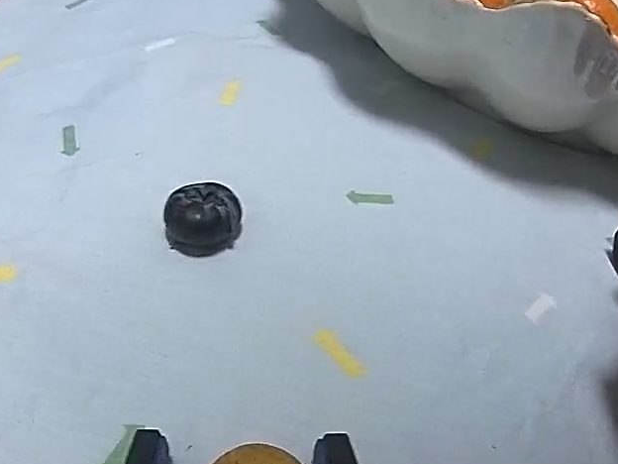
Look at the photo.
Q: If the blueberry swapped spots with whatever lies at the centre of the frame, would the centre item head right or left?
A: left
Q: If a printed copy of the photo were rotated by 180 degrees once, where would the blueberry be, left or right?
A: right
